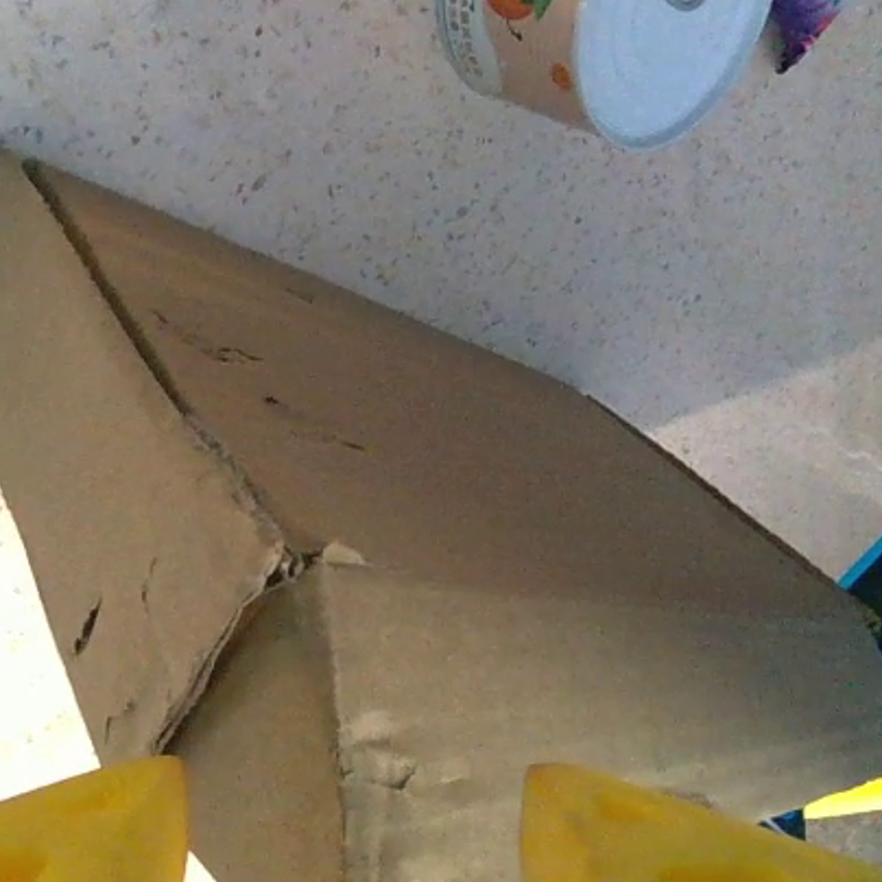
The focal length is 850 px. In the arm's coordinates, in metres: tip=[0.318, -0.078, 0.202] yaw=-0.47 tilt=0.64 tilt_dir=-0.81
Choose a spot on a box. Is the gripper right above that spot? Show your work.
Box: at (365, 570)
Going straight down, the gripper lands at: (193, 596)
Gap right in the image ≈ 0.021 m
Gap up in the image ≈ 0.002 m
Image right, in the arm's axes = (cos(yaw), sin(yaw)) = (cos(-0.47), sin(-0.47)) = (0.892, -0.453)
Image up, in the arm's axes = (-sin(yaw), cos(yaw)) = (0.453, 0.892)
Move = gap right × image right + gap up × image up = 0.021 × (0.892, -0.453) + 0.002 × (0.453, 0.892) = (0.020, -0.008) m
Target = tip + move = (0.318, -0.078) + (0.020, -0.008) = (0.338, -0.086) m
Distance to move = √(0.020² + (-0.008)²) = 0.022 m
Lined up (within 0.02 m)? 0.022 ≥ 0.02, so no
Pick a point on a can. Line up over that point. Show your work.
Can: at (627, 57)
Going straight down, the gripper lands at: (193, 596)
Gap right in the image ≈ 0.179 m
Gap up in the image ≈ 0.034 m
Image right, in the arm's axes = (cos(yaw), sin(yaw)) = (cos(-0.47), sin(-0.47)) = (0.892, -0.453)
Image up, in the arm's axes = (-sin(yaw), cos(yaw)) = (0.453, 0.892)
Move = gap right × image right + gap up × image up = 0.179 × (0.892, -0.453) + 0.034 × (0.453, 0.892) = (0.175, -0.051) m
Target = tip + move = (0.318, -0.078) + (0.175, -0.051) = (0.493, -0.129) m
Distance to move = √(0.175² + (-0.051)²) = 0.182 m
Lined up before moving (within 0.02 m)? 0.182 ≥ 0.02, so no
